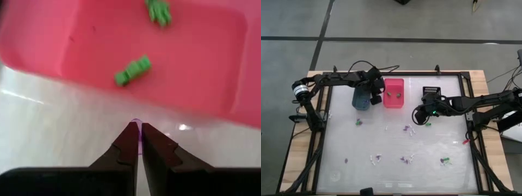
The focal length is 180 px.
Please tell me the depth of the surface at 149,36 as seen from the camera. I need it in centimetres. Leave out the unit.
16.9

Depth reading at the surface at 204,59 (centimetres)? Leave out the unit.
16.6

Tell me how far it is between the surface at 9,157 and the surface at 204,59. I need it in centimetres. Leave out the unit.
20.2

Estimate depth: the surface at 81,42. I need it in centimetres. Leave out the unit.
16.8

the depth at the surface at 94,138 (centimetres)? Leave out the unit.
15.8

How far from the camera would you say the surface at 9,157 is (centimetres)? Leave out the unit.
15.6

Where along the depth axis is the surface at 182,32, counting from the camera (centimetres)? Leave out the unit.
16.9

Would you say the surface at 60,156 lies more than 25 cm from where the camera is? True or false?
False.

